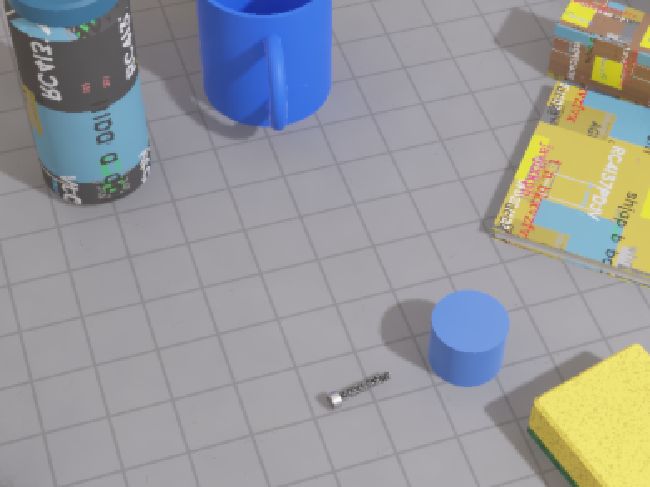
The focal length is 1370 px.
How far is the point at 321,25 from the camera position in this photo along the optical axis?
2.706 feet

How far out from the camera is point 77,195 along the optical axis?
2.656ft

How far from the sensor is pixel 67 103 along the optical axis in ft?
2.464

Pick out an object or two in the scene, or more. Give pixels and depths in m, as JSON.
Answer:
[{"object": "mug", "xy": [265, 42], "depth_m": 0.803}, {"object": "box", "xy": [622, 52], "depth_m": 0.852}, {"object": "jar", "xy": [78, 67], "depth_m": 0.731}, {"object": "sponge", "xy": [625, 441], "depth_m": 0.684}]

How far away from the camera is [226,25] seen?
808 mm

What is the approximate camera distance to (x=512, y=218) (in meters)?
0.805

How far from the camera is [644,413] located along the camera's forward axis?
0.695m

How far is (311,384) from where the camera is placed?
0.742 metres

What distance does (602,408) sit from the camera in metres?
0.697
